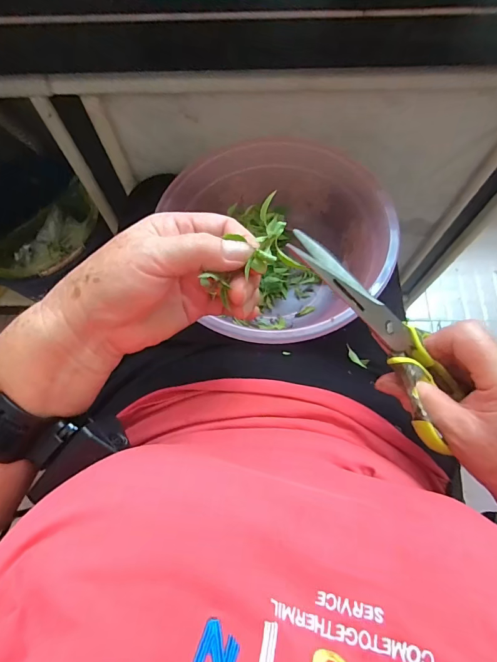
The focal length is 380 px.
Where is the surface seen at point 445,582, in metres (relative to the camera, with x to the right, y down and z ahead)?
(0.095, 0.120, 0.181)

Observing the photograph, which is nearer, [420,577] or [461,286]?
[420,577]

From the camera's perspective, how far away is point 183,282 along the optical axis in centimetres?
26.7

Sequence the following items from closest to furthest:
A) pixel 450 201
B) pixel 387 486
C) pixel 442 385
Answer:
pixel 387 486 < pixel 442 385 < pixel 450 201

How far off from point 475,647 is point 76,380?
0.245 meters

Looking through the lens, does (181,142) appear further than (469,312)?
No

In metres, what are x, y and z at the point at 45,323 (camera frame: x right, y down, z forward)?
(-0.118, -0.004, 0.220)

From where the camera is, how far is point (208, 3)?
315 mm

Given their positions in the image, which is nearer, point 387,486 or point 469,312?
point 387,486

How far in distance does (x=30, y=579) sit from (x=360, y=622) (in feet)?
0.485

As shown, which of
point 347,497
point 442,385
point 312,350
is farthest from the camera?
point 312,350

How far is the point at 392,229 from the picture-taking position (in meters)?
0.400

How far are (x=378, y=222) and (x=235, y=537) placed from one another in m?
0.358

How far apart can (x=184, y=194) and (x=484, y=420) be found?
14.91 inches

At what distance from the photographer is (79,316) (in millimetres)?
219

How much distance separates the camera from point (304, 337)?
36.5cm

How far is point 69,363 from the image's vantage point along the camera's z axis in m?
0.232

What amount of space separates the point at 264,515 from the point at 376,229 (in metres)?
0.340

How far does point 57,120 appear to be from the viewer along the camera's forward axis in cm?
46.1

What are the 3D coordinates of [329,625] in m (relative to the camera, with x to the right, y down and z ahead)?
(0.035, 0.128, 0.164)

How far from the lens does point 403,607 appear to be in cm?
16.7

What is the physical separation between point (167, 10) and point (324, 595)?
0.431 metres

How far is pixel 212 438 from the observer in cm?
26.3
